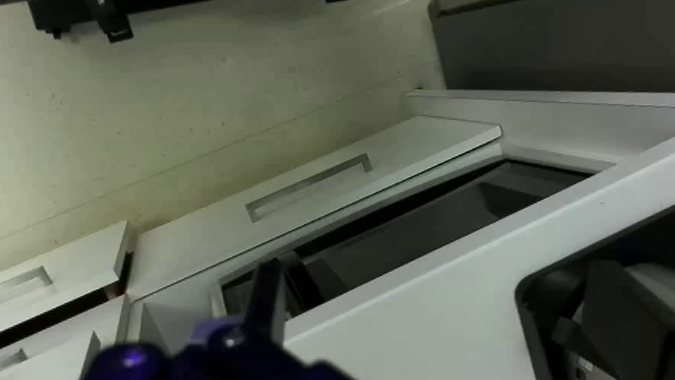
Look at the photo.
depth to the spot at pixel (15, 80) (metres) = 1.3
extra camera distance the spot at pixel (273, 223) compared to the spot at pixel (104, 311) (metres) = 0.2
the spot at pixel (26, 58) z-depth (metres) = 1.3
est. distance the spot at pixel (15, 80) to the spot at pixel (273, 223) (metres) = 0.7
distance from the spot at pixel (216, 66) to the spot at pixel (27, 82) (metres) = 0.4
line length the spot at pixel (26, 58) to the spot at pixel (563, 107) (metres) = 1.1
